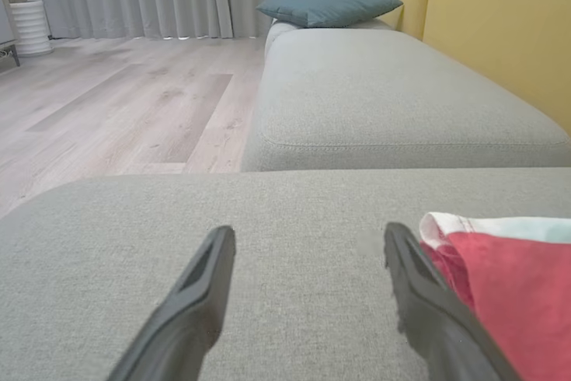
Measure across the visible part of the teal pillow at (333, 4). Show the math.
Physical size ≈ 65.5 cm
Edge pixels: (257, 8), (401, 2)
Size in the image = √((401 − 257)² + (8 − 2)²) = 144 px
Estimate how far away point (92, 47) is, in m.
3.09
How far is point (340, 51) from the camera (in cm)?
103.9
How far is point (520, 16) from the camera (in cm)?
85.1
